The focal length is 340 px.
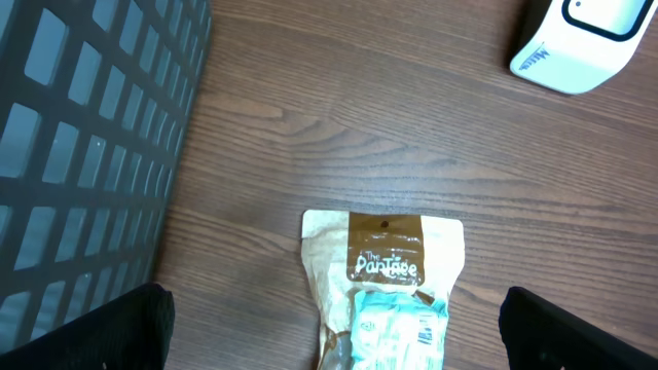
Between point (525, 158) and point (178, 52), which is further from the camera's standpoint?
point (525, 158)

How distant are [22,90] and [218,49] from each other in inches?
10.01

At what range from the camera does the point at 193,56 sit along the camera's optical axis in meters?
0.275

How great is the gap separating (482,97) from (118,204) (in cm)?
34.8

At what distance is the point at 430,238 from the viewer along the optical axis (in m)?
0.309

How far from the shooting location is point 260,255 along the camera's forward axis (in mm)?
326

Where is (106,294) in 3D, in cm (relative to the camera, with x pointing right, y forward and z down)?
(-14.2, 21.0, 6.9)

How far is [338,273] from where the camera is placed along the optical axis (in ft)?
0.965

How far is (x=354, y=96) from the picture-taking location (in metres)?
0.349

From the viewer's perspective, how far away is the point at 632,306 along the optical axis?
0.342 metres

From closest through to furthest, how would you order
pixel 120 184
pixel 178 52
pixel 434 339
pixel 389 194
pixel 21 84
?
pixel 21 84
pixel 120 184
pixel 178 52
pixel 434 339
pixel 389 194

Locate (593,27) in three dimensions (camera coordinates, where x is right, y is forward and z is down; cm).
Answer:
(23.7, 29.7, -14.3)

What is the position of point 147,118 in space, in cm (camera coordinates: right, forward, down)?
(-11.9, 21.6, -4.4)

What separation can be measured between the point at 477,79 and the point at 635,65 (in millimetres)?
185

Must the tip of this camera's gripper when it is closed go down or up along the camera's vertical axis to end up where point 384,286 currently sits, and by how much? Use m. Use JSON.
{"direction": "down", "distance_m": 0.054}

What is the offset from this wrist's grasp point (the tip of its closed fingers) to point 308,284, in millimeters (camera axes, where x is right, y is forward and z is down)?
(-19, 230, 62)

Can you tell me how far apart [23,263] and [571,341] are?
185 millimetres

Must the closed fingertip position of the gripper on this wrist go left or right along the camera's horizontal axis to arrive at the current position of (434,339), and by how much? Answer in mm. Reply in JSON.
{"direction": "right", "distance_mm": 85}

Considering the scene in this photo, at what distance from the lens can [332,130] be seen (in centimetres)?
34.4

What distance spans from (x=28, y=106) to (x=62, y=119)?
18 mm

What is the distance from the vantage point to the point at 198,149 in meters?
0.334

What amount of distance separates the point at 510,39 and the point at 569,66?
7.2cm

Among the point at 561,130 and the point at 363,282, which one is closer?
the point at 363,282

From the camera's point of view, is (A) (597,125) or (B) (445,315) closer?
(B) (445,315)

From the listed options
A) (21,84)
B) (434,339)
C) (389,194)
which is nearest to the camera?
(21,84)

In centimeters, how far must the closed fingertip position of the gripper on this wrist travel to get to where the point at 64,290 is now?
14.9

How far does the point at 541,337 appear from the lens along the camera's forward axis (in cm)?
7.6
